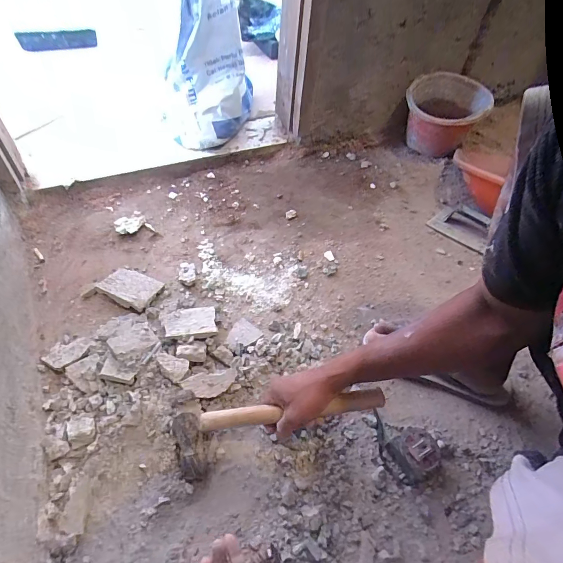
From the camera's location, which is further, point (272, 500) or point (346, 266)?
point (346, 266)

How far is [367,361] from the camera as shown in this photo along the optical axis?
47.4 centimetres

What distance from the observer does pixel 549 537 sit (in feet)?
0.60

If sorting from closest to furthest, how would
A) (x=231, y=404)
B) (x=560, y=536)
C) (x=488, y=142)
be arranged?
1. (x=560, y=536)
2. (x=231, y=404)
3. (x=488, y=142)

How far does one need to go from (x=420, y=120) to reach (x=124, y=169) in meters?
1.48

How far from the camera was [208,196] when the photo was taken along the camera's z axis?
0.93m

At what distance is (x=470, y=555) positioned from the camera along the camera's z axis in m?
0.48

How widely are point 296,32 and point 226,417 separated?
849 millimetres

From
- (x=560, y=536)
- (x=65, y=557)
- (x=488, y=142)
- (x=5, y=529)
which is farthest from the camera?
(x=488, y=142)

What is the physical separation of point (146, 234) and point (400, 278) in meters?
0.59

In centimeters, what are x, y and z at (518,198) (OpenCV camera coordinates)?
(21.6, -7.5, 32.5)

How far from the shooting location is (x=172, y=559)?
1.517 ft

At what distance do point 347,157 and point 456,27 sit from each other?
460 mm

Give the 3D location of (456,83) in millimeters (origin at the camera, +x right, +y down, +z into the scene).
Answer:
(540, -609, 1097)

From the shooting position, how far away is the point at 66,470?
499mm

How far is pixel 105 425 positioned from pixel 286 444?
0.27 m

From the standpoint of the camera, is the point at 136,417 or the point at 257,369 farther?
the point at 257,369

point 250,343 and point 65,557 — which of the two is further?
point 250,343

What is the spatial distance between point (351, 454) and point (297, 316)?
26.6 centimetres

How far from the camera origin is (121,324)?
63.1 centimetres

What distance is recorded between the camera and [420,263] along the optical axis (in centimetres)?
83.2

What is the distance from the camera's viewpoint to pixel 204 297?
0.72 metres

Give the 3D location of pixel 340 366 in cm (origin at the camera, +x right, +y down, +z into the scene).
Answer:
(7.9, 11.4, 47.7)
